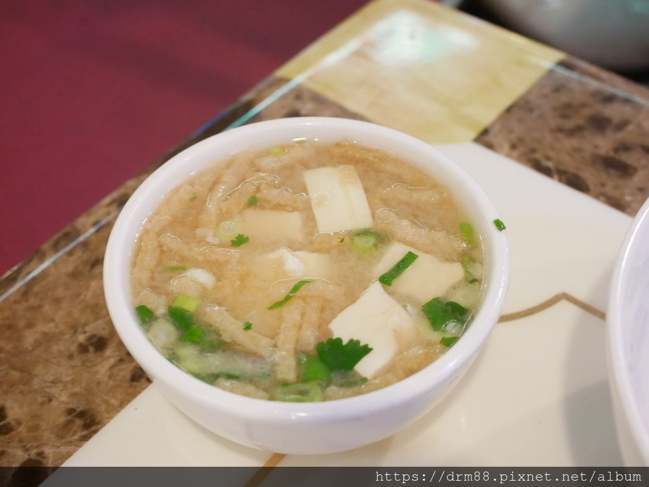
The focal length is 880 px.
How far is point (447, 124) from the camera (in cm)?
34.0
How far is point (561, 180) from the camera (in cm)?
31.8
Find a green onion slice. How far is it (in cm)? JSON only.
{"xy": [298, 392], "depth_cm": 22.3}
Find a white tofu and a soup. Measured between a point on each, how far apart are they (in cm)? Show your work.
White tofu: at (376, 328), depth ≈ 23.5 cm
Soup: at (307, 273), depth ≈ 25.3 cm
Offset across the image ≈ 2.3 cm
Depth offset = 25.3 - 23.5 = 1.8 cm
Total distance = sqrt(offset across the image^2 + depth offset^2) = sqrt(2.3^2 + 1.8^2) = 2.9 cm
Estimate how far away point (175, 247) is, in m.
0.256
